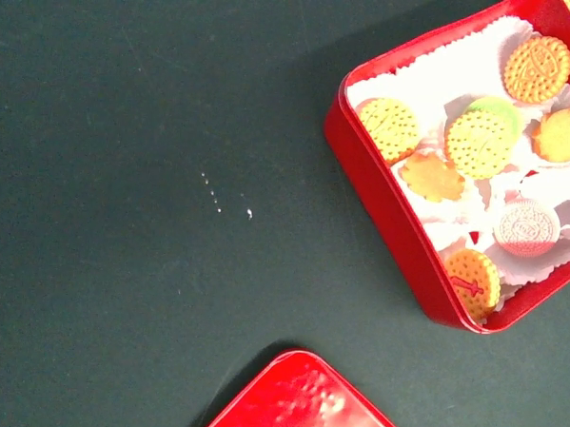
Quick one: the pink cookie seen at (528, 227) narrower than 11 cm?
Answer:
Yes
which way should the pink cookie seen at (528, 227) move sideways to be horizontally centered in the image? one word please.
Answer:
left
